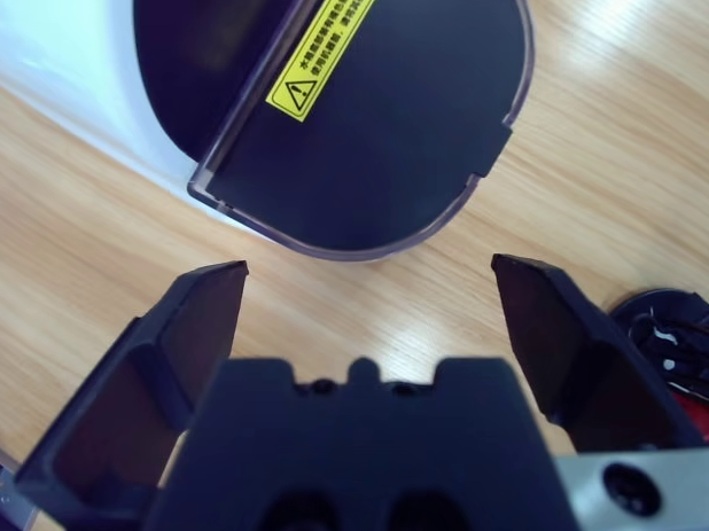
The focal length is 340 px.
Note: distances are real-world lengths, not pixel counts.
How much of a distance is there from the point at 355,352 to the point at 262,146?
0.20 meters

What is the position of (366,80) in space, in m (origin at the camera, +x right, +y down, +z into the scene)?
(0.003, -0.051, 0.097)

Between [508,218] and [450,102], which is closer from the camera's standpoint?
[450,102]

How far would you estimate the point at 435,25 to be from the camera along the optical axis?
96 mm

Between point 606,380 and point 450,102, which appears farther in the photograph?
point 450,102

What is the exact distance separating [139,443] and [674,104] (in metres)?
0.39

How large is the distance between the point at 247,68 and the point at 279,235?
0.158 feet

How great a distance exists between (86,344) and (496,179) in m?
0.35

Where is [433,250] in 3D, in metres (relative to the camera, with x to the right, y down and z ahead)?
(0.061, -0.011, 0.262)

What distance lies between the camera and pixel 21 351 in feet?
0.90

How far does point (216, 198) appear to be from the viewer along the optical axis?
9.8cm

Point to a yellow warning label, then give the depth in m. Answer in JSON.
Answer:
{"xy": [332, 46], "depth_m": 0.098}

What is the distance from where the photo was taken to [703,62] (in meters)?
0.26

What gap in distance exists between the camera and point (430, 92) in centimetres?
9.6

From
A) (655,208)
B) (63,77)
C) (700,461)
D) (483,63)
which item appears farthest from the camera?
(655,208)

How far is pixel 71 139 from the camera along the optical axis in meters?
0.28

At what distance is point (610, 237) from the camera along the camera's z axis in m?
0.26

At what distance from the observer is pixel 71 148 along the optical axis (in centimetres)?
27.8
